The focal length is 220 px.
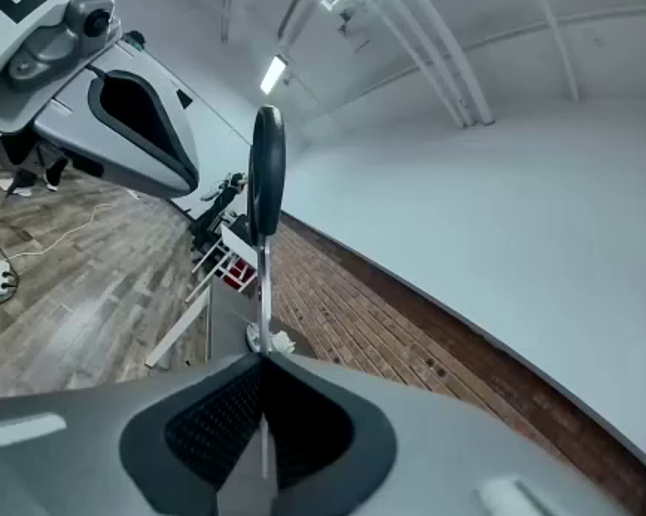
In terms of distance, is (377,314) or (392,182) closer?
(377,314)

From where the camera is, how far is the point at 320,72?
2.571m

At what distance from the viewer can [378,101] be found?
251.6 cm

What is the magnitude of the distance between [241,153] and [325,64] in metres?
2.412

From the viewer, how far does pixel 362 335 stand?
4.457 feet

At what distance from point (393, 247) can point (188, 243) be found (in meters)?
3.409

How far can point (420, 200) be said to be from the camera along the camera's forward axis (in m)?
1.570

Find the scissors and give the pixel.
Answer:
(264, 192)

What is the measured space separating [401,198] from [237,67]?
163.95 inches

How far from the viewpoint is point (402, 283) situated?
1.314m

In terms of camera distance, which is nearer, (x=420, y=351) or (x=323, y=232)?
(x=420, y=351)

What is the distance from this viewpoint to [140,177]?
88mm

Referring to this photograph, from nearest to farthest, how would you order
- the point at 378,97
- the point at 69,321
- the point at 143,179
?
the point at 143,179
the point at 69,321
the point at 378,97

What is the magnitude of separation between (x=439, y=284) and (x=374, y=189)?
1.198 m

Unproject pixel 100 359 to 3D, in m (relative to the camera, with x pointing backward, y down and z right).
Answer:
(-0.842, 0.623, -1.226)

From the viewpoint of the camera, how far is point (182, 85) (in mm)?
3140

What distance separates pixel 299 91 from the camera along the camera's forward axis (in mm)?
3207

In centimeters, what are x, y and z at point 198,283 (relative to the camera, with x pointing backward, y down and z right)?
(-264.9, 35.3, -160.8)
